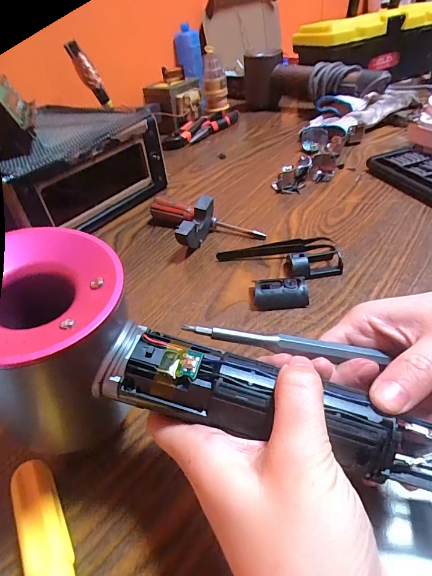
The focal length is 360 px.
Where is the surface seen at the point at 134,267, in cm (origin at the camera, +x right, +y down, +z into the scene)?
(-8.1, -2.1, 36.0)

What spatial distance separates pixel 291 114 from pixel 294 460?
2.323 feet

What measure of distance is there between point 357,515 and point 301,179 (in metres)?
0.426

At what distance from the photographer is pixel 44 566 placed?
15.9 centimetres

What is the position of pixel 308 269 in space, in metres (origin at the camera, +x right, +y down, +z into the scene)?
(0.082, -0.016, 0.320)

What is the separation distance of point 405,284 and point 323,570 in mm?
251

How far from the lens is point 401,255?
0.332 m

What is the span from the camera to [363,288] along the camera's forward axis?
302 millimetres

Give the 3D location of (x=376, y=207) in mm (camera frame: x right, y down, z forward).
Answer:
(179, -90, 401)

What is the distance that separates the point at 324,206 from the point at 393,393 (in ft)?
1.015

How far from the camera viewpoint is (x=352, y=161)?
0.500 m

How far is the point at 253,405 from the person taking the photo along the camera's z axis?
0.147 m

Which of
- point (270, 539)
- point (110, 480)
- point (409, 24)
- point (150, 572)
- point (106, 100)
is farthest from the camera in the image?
point (409, 24)

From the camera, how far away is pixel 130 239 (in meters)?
0.404

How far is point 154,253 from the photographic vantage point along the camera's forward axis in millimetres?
376

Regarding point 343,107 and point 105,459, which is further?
point 343,107

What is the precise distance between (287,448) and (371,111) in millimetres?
610

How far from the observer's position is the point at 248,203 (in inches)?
17.25

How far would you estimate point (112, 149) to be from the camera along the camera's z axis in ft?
1.316

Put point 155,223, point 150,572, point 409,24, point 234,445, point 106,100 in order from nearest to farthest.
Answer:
point 234,445 < point 150,572 < point 155,223 < point 106,100 < point 409,24

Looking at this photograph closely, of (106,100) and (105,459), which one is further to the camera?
(106,100)

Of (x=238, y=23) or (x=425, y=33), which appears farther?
(x=238, y=23)

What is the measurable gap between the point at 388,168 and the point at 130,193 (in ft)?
1.051
